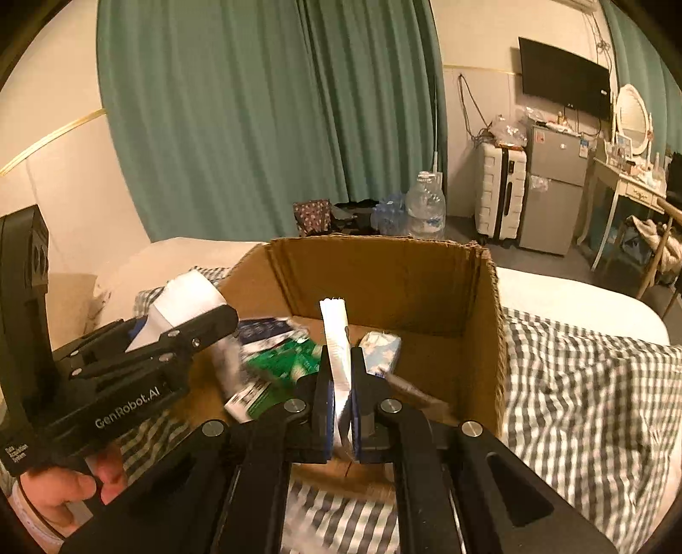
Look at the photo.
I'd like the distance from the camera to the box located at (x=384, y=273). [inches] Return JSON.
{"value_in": 11.6}
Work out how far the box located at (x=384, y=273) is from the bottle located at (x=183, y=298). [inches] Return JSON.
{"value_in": 8.4}
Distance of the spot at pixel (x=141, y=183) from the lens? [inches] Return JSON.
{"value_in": 27.5}
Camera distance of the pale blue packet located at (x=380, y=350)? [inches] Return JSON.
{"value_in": 12.2}
